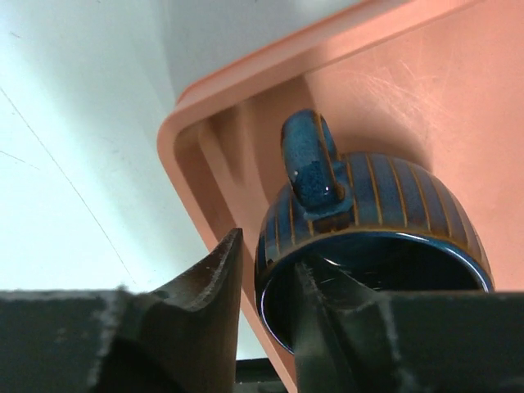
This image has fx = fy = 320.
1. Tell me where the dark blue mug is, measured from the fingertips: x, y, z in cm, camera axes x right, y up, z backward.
[3.4, 1.2, 5.1]
